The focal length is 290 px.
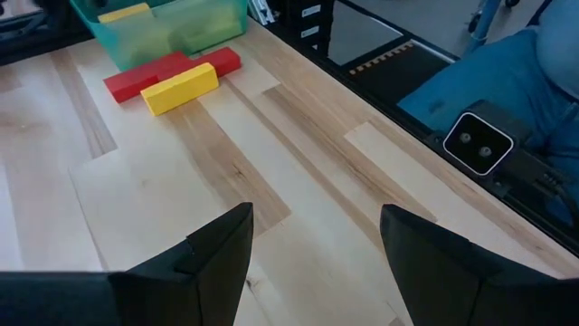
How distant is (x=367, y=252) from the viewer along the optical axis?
211 mm

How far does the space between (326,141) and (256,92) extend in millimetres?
101

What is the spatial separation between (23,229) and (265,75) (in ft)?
0.849

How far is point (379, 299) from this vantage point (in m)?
0.192

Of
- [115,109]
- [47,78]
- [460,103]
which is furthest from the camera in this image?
[460,103]

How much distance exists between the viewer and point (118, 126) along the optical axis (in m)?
0.288

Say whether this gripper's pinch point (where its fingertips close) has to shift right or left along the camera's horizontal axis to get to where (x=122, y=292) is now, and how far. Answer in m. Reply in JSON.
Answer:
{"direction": "left", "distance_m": 0.031}

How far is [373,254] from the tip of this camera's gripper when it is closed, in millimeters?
120

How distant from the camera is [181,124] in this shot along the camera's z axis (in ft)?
0.951

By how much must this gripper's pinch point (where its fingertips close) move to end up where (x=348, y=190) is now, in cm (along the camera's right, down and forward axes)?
(3.7, 0.2, 13.3)

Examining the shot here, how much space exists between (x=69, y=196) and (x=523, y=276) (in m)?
0.293

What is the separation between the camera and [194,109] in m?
0.303

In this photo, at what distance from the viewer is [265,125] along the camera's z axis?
0.289 meters

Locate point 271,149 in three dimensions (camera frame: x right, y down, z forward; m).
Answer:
(-0.019, -0.015, 0.270)

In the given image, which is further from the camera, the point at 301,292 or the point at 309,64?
the point at 309,64

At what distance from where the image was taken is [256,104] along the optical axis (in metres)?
0.308

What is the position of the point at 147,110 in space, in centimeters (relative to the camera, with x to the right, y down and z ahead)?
(-15.0, -5.8, 30.3)

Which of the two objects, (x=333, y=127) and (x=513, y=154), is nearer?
(x=513, y=154)

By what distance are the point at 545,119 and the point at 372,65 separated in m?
1.174

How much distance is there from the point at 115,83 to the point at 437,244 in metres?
0.340

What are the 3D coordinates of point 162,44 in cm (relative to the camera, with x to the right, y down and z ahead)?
(-14.9, -13.9, 33.4)

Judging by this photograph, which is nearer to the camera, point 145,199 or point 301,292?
point 301,292

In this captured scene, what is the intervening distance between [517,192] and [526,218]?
22 millimetres

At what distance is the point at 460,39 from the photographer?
1.824 meters

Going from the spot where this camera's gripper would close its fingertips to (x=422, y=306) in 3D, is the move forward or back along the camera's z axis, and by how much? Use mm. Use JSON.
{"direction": "back", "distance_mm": 31}

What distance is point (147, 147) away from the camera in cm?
27.1

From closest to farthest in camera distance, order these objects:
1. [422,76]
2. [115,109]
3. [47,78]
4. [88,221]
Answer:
[88,221] < [115,109] < [47,78] < [422,76]
